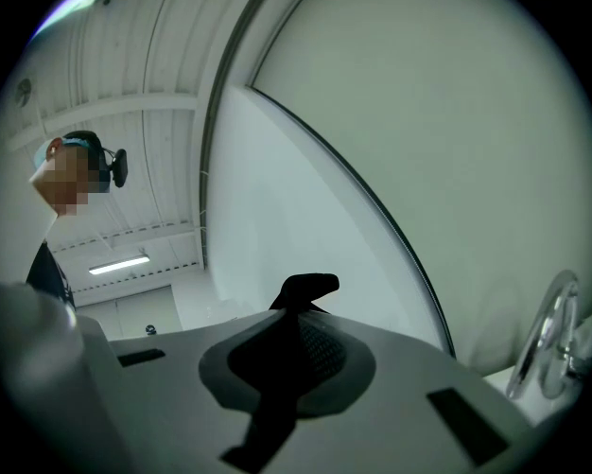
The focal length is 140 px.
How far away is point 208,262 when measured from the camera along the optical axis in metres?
2.86

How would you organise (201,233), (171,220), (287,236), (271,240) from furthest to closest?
(201,233) > (171,220) > (271,240) > (287,236)

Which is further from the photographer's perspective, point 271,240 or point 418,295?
point 271,240

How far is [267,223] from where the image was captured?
0.53m

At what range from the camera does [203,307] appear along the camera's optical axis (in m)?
2.97

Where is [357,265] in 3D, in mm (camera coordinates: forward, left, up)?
(268, -123, -57)

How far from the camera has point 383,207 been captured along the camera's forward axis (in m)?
0.32

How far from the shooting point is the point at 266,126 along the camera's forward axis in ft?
1.36

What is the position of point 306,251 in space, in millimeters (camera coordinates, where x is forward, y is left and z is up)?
(381, -29, -38)

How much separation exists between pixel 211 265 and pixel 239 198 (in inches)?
89.53

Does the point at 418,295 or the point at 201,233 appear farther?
the point at 201,233

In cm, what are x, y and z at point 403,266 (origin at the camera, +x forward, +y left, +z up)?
(25.9, -22.8, -6.3)

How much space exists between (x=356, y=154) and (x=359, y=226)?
242mm

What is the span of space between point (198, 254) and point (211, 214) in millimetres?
1814

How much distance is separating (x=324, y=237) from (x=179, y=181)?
2.06m

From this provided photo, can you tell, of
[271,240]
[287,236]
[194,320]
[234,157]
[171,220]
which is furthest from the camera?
[194,320]

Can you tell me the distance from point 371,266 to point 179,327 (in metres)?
4.37

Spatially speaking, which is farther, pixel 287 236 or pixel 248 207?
pixel 248 207

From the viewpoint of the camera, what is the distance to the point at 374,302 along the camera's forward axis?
249 millimetres

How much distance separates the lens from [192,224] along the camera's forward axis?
2136 mm

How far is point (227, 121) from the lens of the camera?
2.476 feet

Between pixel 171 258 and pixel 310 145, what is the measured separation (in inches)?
154.14

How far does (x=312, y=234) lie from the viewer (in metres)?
0.35
